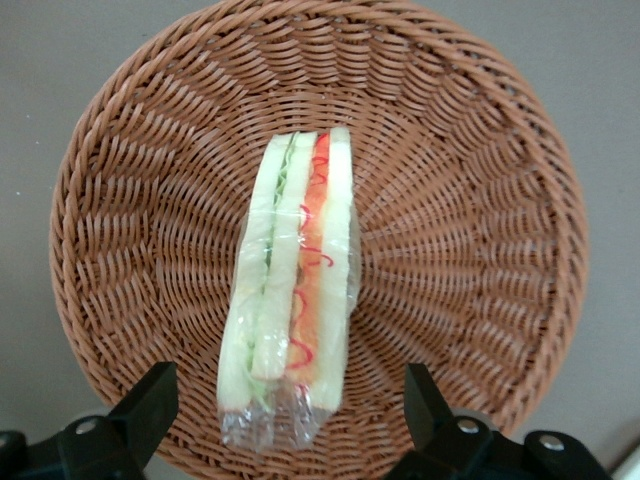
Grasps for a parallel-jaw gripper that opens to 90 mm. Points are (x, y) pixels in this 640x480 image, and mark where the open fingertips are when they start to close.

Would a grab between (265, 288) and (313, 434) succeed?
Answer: No

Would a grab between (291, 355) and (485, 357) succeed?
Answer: No

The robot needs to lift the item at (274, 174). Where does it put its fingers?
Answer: [[201, 314], [387, 306]]

